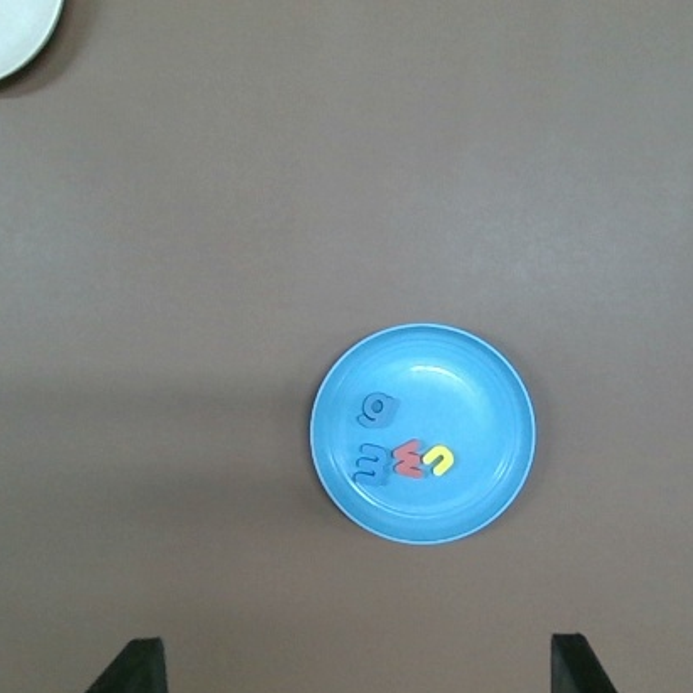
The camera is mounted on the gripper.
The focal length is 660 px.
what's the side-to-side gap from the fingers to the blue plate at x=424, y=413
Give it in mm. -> right: 33 mm
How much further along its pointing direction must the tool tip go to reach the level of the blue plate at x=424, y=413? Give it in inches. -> approximately 16.7 in
